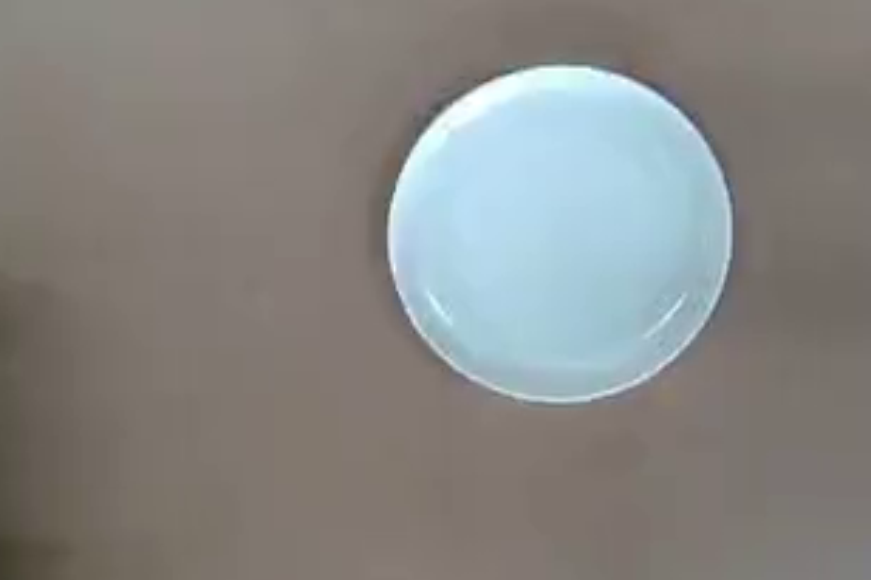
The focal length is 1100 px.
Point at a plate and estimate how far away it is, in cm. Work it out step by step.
Position in the image: (558, 222)
Edges: (388, 234), (731, 234)
Apparent size = 731 - 388 = 343 px
Actual size ≈ 18.4 cm
Distance from the camera = focal length * actual size / apparent size = 1100 * 18.4 / 343 = 59.0 cm
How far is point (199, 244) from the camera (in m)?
0.615
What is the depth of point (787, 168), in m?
0.596
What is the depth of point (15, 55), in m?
0.592
